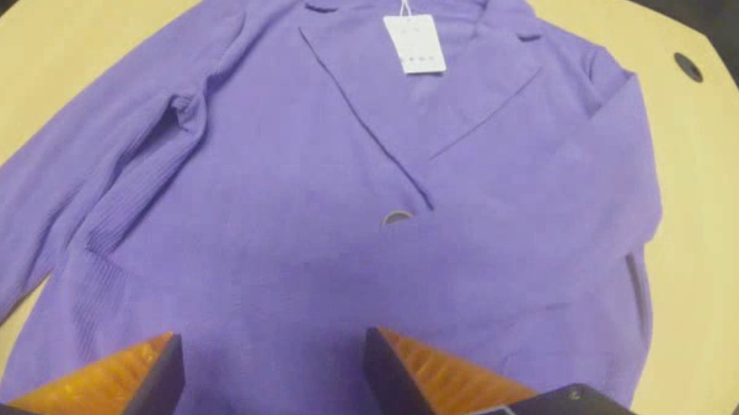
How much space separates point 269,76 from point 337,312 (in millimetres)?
205

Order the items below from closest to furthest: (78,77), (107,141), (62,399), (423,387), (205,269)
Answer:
(62,399) → (423,387) → (205,269) → (107,141) → (78,77)

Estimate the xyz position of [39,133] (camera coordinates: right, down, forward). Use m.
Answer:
(-0.258, -0.062, 0.228)

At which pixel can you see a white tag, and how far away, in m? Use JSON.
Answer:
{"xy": [414, 42], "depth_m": 0.311}

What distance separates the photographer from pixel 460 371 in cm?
12.0

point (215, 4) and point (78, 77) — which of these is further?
point (215, 4)

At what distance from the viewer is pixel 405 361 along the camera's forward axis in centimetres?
12.9

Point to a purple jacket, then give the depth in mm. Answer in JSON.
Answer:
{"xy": [310, 204], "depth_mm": 235}

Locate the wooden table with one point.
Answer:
[710, 228]

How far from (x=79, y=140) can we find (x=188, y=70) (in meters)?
0.11

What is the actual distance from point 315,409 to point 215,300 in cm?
8.4

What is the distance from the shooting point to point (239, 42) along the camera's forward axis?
286mm

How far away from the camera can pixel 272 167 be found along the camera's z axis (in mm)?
246

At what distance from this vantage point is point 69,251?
18.9 centimetres

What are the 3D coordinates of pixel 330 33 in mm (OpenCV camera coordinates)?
(-27, -167, 306)

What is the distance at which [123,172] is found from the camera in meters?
0.22

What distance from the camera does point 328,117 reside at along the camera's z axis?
26.9cm

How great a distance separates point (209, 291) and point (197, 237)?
4.0 centimetres

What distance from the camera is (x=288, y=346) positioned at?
185 millimetres

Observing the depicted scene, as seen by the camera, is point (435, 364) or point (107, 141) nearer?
point (435, 364)
